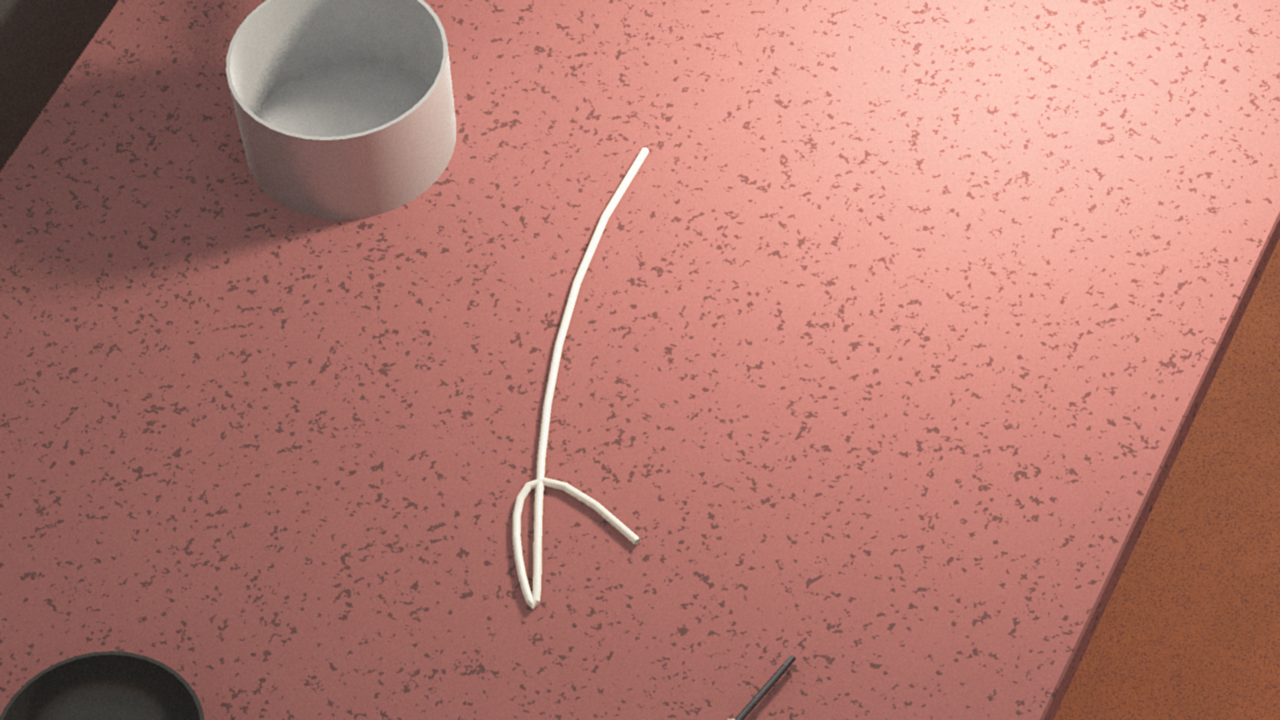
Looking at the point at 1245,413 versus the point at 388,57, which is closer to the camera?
the point at 388,57

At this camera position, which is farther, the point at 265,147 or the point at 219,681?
the point at 265,147

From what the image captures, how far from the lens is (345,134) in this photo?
12.040ft

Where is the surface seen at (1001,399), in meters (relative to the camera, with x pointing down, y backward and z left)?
(0.029, -3.466, -0.266)

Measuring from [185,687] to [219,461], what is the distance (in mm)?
242

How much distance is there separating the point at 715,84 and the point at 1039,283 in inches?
12.75

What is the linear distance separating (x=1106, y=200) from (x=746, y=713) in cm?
54.3

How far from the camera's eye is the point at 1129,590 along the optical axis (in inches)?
170.38

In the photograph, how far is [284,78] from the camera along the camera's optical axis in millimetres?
3703

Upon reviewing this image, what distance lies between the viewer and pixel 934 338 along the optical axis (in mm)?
3506

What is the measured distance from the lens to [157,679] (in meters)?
3.31

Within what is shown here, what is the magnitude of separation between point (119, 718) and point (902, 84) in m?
0.81

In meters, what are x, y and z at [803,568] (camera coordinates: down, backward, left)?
(0.149, -3.381, -0.117)

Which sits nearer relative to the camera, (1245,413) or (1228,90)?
(1228,90)

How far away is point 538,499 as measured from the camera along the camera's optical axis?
3.43m

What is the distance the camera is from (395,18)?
3668 millimetres

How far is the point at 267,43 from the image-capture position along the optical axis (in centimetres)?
366.4
